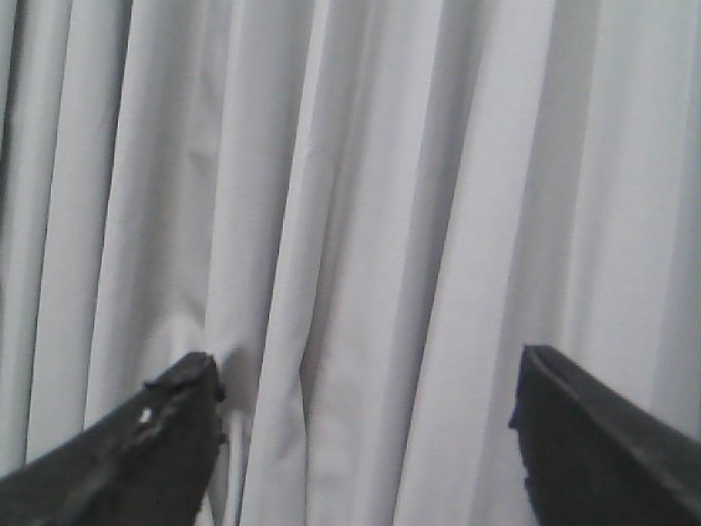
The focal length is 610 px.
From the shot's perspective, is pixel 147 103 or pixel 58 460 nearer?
pixel 58 460

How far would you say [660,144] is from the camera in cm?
66.0

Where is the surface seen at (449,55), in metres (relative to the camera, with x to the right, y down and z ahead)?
(0.111, -0.233, 0.678)

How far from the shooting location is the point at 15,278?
692 mm

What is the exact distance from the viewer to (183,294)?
2.377 feet

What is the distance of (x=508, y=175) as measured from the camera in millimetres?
658

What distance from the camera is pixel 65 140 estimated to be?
673 mm

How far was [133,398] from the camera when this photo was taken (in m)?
0.10

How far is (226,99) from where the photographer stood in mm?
673

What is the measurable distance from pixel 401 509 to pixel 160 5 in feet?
2.00

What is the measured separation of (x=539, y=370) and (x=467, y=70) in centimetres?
65.0

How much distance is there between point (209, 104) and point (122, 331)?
274 millimetres

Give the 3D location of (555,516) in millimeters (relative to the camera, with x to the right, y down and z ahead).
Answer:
(33, 41, 99)

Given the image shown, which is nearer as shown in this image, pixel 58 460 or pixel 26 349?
pixel 58 460

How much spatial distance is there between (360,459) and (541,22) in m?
0.52

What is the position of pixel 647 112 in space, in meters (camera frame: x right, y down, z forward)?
(0.325, -0.165, 0.663)

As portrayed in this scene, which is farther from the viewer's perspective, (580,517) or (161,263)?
(161,263)

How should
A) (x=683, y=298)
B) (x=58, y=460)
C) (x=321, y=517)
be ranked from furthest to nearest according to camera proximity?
(x=321, y=517) → (x=683, y=298) → (x=58, y=460)

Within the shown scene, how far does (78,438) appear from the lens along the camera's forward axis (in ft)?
0.28

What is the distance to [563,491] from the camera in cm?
9.4

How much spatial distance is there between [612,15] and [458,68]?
186 millimetres

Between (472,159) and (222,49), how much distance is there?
31.2 cm

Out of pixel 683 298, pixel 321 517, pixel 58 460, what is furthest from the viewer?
pixel 321 517
